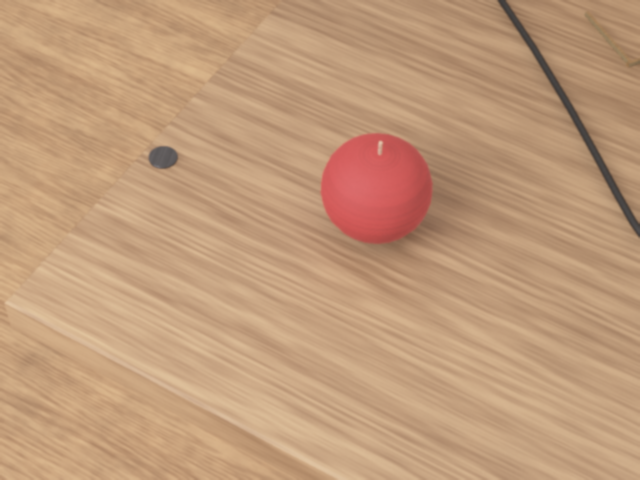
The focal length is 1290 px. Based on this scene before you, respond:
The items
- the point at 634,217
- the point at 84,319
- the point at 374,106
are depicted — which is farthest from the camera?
the point at 374,106

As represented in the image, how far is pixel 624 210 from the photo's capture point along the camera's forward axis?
89.0 cm

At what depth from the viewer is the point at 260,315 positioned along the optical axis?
83.3 centimetres

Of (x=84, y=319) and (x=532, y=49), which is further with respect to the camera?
(x=532, y=49)

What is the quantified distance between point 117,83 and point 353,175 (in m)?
1.114

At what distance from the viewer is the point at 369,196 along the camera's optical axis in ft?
2.697

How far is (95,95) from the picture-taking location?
6.108 ft

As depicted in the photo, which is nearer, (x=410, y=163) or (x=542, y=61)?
(x=410, y=163)

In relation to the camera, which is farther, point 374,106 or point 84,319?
point 374,106

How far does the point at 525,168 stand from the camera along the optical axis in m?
0.919

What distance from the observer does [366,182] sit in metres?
0.823

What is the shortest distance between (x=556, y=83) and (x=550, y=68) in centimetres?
1.7

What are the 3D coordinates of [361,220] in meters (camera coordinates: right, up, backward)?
(0.027, 0.013, -0.830)

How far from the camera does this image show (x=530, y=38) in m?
0.996

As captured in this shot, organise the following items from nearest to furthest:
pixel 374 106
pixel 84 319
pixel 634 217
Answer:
pixel 84 319 → pixel 634 217 → pixel 374 106

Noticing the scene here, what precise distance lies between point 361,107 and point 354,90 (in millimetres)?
18

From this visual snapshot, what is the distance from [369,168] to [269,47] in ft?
0.678

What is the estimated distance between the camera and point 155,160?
91.1cm

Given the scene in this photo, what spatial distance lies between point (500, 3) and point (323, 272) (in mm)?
303

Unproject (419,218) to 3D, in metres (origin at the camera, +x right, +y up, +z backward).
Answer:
(0.065, 0.014, -0.843)

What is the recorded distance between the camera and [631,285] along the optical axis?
85.6 centimetres

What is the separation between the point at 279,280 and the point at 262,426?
0.364 feet

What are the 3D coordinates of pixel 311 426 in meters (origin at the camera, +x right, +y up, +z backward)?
(-0.005, -0.113, -0.782)
